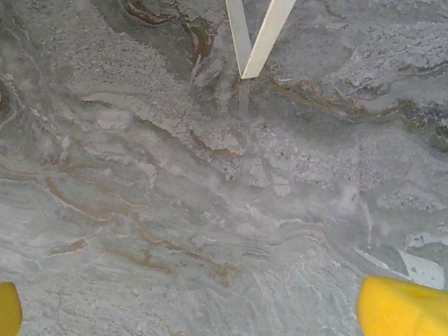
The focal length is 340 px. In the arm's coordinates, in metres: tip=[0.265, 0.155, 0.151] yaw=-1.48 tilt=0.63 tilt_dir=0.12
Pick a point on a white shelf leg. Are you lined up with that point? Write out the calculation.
White shelf leg: pixel (278, 7)
Where the gripper would land if lowered vertically: (194, 258)
Error right in the image: about 0.043 m
Error up in the image: about 0.119 m
Image right, in the arm's axes = (cos(yaw), sin(yaw)) = (cos(-1.48), sin(-1.48)) = (0.091, -0.996)
Image up, in the arm's axes = (-sin(yaw), cos(yaw)) = (0.996, 0.091)
Move = error right * image right + error up * image up = 0.043 * (0.091, -0.996) + 0.119 * (0.996, 0.091) = (0.122, -0.032) m
New position = tip + move = (0.265, 0.155) + (0.122, -0.032) = (0.387, 0.123) m
Length of the move = sqrt(0.122^2 + (-0.032)^2) = 0.126 m
Lined up (within 0.02 m)? 0.126 >= 0.02, so no
